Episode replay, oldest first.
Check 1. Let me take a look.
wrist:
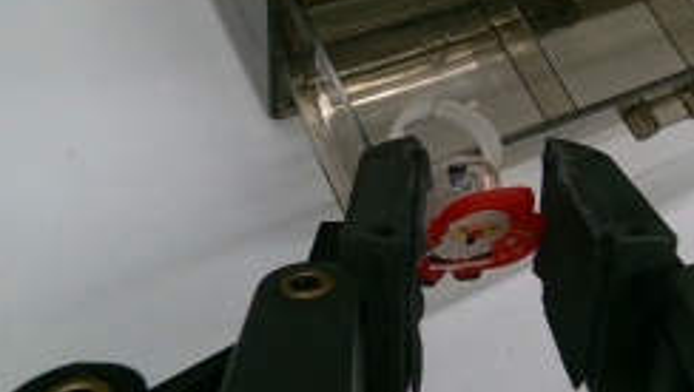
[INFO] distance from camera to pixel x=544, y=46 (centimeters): 26.2
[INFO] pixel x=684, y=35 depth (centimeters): 27.5
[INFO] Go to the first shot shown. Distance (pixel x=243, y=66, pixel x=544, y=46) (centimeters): 12.8
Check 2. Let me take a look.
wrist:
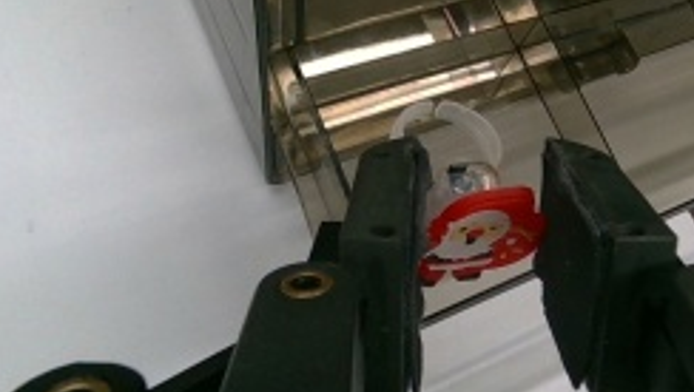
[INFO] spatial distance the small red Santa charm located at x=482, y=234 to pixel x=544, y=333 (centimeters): 10.2
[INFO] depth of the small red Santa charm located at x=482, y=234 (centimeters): 10.2
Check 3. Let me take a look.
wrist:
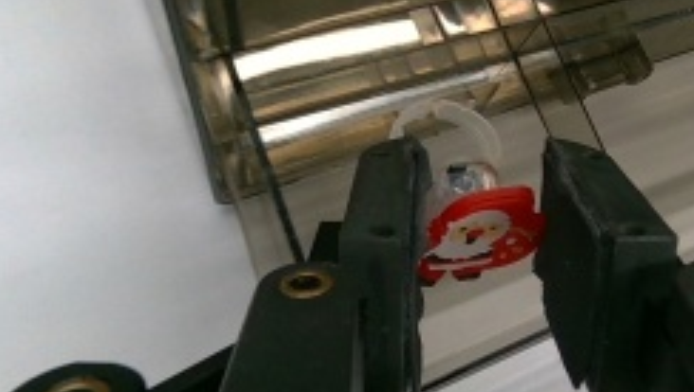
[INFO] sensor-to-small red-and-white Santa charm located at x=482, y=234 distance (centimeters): 10.2
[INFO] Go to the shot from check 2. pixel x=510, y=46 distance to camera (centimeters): 18.6
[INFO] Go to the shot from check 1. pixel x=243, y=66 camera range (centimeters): 24.7
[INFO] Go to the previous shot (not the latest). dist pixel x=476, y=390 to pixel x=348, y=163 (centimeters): 8.2
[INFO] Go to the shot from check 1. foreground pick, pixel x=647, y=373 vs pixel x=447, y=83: pixel x=647, y=373
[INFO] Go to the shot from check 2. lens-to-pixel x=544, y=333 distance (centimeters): 18.9
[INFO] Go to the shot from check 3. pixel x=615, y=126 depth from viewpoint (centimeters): 19.3
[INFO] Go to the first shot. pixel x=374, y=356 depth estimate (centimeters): 8.2
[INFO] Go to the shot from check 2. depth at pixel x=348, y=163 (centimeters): 20.3
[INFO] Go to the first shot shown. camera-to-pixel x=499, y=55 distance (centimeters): 25.8
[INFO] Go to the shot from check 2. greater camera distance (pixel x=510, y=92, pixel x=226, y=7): pixel x=510, y=92
